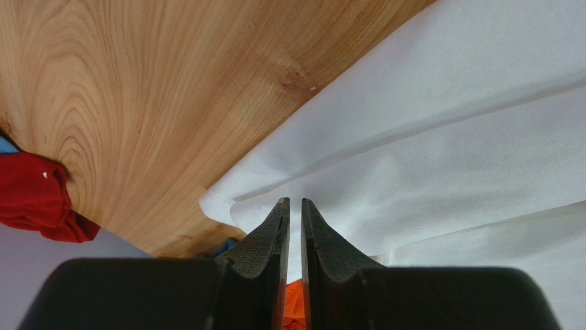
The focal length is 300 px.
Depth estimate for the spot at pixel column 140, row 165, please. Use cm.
The camera is separated from the spot at pixel column 140, row 165 by 21.2 cm.
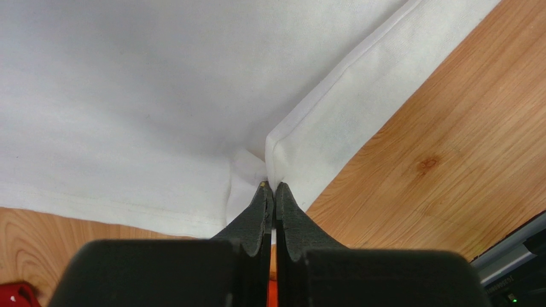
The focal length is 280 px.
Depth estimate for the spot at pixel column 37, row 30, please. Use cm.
The camera is separated from the spot at pixel column 37, row 30 by 12.2 cm.
